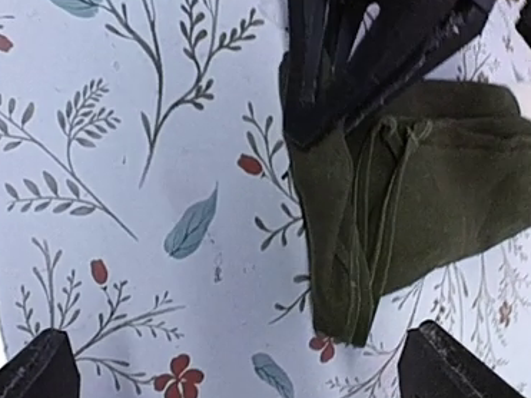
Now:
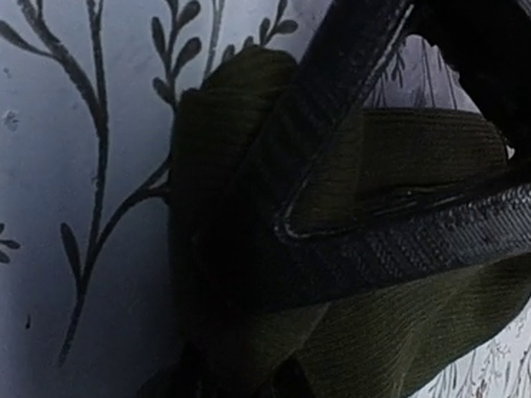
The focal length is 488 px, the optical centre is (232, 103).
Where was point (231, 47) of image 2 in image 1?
[224, 33]
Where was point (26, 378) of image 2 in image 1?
[121, 192]
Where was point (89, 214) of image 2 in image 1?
[155, 108]
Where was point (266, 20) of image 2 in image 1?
[243, 20]
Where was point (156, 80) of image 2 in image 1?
[185, 49]
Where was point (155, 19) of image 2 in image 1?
[181, 21]
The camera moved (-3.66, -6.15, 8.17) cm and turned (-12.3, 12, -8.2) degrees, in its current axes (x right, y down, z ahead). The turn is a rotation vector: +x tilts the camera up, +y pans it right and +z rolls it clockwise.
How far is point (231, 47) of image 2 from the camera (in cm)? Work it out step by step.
Match in image 1: (224, 33)
Lens distortion: small
Corrected for the turn = (224, 33) rotated by (12.3, -12, 8.2) degrees = (135, -90)
Shift in y = -90 - 47 = -137 px
Pixels from centre = -90 - 103 = -193 px
Depth = (focal length * move down - pixels from centre * move ahead) / shift = (488 * (-6.15) - (-193) * 8.17) / (-137) = (-3001.2 - (-1576.81)) / (-137) = -1424.39 / (-137) = 10.4 cm
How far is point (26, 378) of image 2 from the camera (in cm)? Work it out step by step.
Match in image 1: (121, 192)
Lens distortion: too large to triangulate
Depth by eye ≈ 7.3 cm
